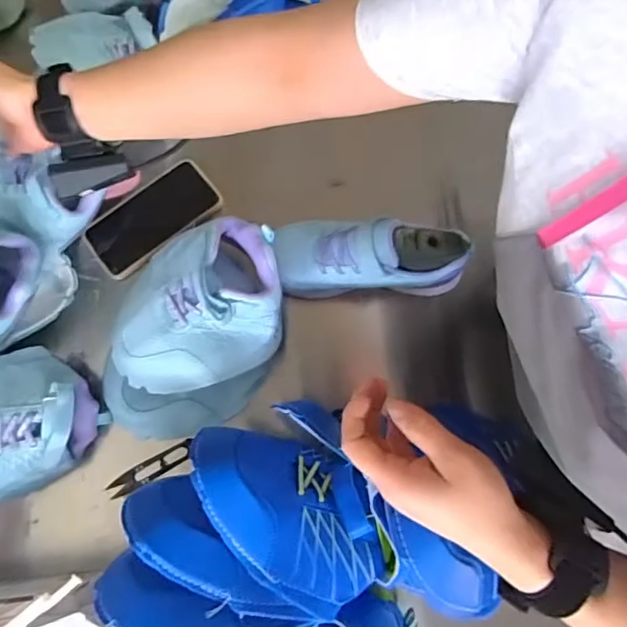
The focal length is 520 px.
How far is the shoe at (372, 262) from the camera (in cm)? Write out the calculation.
Opposite edges: (274, 253), (471, 248)
Actual span across the line of sight ≈ 21.3 cm
Span in the image = √((471 - 274)² + (253 - 248)²) = 197 px
Distance from the camera = focal length × actual span / span in the image = 520 × 21.3 / 197 = 56.2 cm
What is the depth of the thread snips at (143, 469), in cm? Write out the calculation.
Opposite edges: (105, 491), (190, 445)
Actual span across the line of sight ≈ 10.4 cm
Span in the image = √((190 - 105)² + (491 - 445)²) = 97 px
Distance from the camera = focal length × actual span / span in the image = 520 × 10.4 / 97 = 55.8 cm
